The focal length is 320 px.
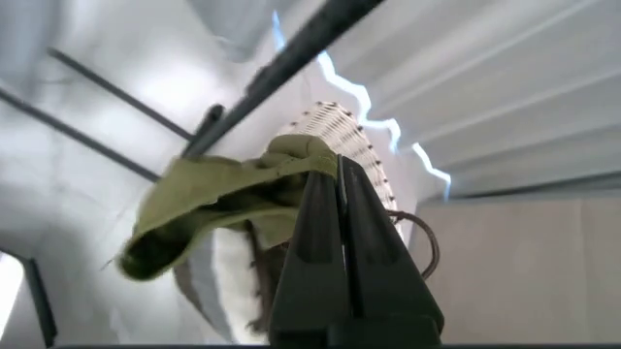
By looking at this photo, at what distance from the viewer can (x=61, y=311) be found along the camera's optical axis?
0.64 meters

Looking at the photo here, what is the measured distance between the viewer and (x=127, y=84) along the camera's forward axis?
2.618 feet

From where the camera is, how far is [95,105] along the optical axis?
747 mm

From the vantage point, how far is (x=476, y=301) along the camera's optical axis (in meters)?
0.98

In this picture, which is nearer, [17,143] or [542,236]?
[17,143]

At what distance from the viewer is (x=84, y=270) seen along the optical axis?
67.4cm

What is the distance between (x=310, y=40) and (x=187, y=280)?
1.835ft

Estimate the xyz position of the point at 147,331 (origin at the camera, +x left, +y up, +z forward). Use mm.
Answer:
(369, -362, 713)

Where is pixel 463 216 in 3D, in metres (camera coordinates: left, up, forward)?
(-0.559, -0.153, 1.114)

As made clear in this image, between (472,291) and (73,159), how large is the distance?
1.18 meters

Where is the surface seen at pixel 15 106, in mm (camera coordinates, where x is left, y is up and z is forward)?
(626, 145, 663)

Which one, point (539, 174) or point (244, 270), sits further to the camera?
point (539, 174)

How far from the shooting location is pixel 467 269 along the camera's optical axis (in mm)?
1040

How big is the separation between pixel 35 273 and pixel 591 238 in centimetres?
134.3

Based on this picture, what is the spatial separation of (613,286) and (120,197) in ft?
4.03

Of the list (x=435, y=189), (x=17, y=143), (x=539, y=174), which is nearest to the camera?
(x=17, y=143)

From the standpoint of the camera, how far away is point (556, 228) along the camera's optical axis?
902 mm

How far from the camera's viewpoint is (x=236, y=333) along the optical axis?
0.50m

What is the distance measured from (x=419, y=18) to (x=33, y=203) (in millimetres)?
1055

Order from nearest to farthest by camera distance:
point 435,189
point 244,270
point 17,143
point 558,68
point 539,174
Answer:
point 244,270 → point 17,143 → point 558,68 → point 539,174 → point 435,189

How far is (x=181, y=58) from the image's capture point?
0.90m

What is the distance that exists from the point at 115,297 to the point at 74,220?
0.635ft

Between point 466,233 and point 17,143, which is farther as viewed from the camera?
point 466,233
